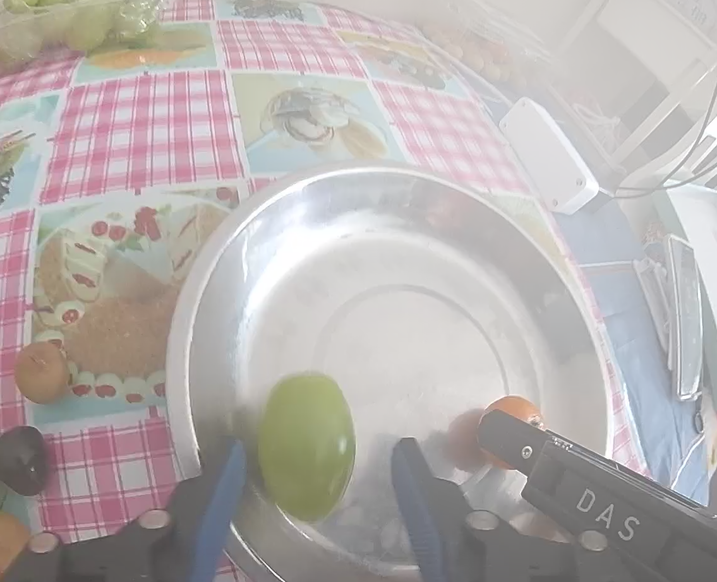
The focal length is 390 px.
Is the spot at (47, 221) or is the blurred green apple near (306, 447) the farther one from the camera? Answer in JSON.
{"estimate": "spot at (47, 221)"}
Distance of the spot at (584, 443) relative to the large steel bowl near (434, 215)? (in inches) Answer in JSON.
{"estimate_in": 6.3}
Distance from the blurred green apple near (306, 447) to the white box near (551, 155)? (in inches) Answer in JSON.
{"estimate_in": 12.9}
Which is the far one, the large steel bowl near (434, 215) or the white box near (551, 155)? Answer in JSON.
{"estimate": "white box"}
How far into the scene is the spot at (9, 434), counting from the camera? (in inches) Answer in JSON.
{"estimate_in": 3.7}
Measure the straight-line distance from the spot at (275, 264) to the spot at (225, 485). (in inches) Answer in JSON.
{"estimate_in": 4.5}
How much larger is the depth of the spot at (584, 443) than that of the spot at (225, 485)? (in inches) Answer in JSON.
{"estimate_in": 4.0}
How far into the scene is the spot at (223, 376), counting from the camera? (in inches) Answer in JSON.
{"estimate_in": 5.7}
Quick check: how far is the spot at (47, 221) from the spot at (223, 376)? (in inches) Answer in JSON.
{"estimate_in": 5.3}
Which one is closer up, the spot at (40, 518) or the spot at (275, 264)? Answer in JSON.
{"estimate": "spot at (40, 518)"}
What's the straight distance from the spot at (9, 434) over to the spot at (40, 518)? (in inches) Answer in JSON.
{"estimate_in": 1.5}
